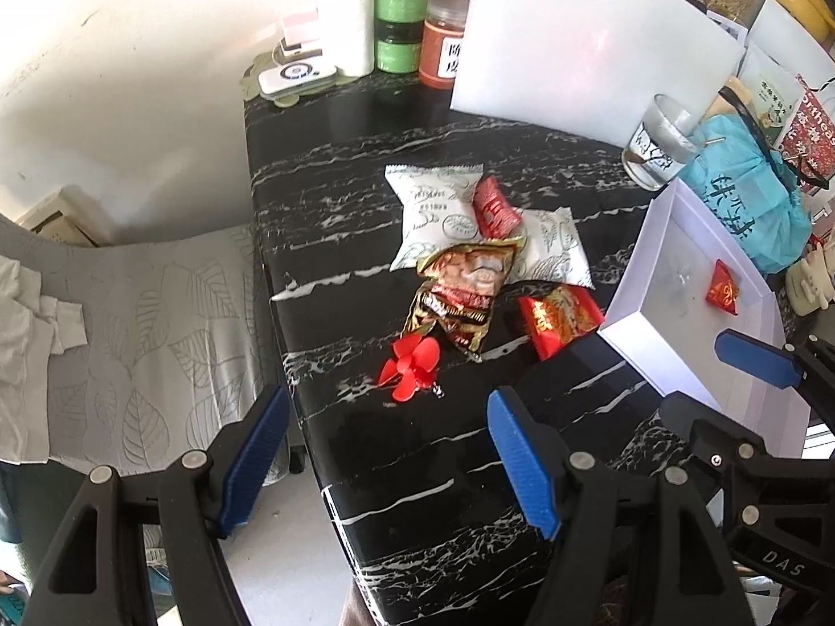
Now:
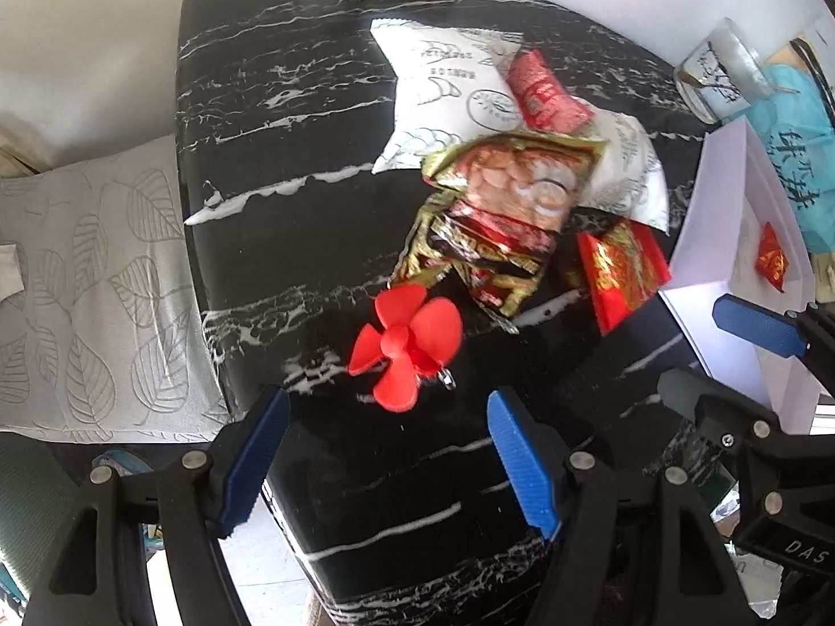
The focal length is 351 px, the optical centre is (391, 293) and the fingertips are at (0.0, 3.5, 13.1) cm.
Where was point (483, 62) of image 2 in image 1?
[451, 198]
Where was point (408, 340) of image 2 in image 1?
[411, 362]
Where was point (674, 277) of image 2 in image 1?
[607, 319]
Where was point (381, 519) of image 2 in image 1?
[399, 493]
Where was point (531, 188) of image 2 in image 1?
[473, 273]
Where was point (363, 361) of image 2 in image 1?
[386, 377]
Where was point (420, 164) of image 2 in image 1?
[415, 264]
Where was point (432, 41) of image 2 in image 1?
[421, 186]
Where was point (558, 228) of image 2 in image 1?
[493, 293]
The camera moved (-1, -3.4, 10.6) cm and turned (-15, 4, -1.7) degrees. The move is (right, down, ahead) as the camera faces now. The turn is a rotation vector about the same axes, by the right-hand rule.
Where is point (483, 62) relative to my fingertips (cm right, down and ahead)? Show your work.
Match in image 1: (451, 198)
Lens distortion: too large to triangulate
Depth ≈ 13.3 cm
Right of the camera ≈ 4.3 cm
Down from the camera ≈ -10.7 cm
From the fingertips = (right, down, depth) - fingertips = (4.3, -10.7, 13.3) - (0.0, 3.5, 13.1) = (4.3, -14.2, 0.2) cm
Would closing now pinch that exact spot? no
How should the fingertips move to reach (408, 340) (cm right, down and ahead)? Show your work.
Match in image 1: (411, 362)
Lens distortion: small
Without the rotation = (411, 362) rotated by (15, -4, 1.7) degrees = (386, 269)
Shift in y = 269 - 340 = -71 px
Pixels from centre = 269 - 293 = -24 px
Depth = (focal length · move down - pixels from centre · move ahead) / shift = (351 · (-3.4) - (-24) · 10.6) / (-71) = (-1193.4 - (-254.4)) / (-71) = -939 / (-71) = 13.2 cm
Right of the camera = (x - centre x) · depth / focal length = (408 - 391) · 13.2 / 351 = 0.6 cm
Down from the camera = (y - centre y) · depth / focal length = (340 - 293) · 13.2 / 351 = 1.8 cm
From the fingertips = (right, down, depth) - fingertips = (0.6, 1.8, 13.2) - (0.0, 3.5, 13.1) = (0.6, -1.7, 0.1) cm
Would closing now pinch that exact spot? maybe
